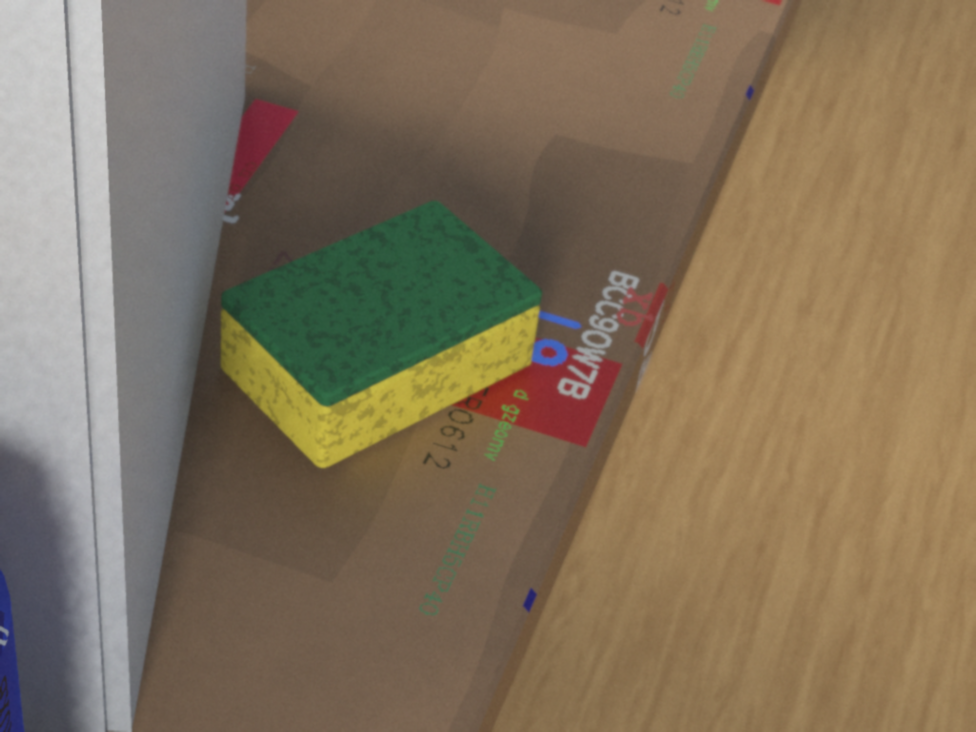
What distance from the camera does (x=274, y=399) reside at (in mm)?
617

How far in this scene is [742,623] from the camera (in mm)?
1788

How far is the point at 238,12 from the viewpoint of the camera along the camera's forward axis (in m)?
0.689

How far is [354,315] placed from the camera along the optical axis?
2.020 feet

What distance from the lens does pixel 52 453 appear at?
456mm

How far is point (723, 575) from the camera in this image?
5.999 feet

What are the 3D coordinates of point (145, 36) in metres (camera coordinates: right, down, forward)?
(-0.077, -0.074, 0.444)

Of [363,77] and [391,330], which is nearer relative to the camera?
[391,330]

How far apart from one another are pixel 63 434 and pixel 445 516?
0.177 metres

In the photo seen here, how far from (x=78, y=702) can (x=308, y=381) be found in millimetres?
124

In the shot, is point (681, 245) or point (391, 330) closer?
point (391, 330)

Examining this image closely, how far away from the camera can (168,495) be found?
22.93 inches

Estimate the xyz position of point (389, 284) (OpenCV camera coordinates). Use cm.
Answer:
(-3.1, -2.6, 62.8)

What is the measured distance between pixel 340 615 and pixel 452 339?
0.316 ft

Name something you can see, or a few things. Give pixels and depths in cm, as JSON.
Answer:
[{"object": "sponge", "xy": [377, 331], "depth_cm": 61.2}]

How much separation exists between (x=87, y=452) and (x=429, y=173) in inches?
11.57

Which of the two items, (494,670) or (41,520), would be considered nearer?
(41,520)

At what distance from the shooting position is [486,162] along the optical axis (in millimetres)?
734
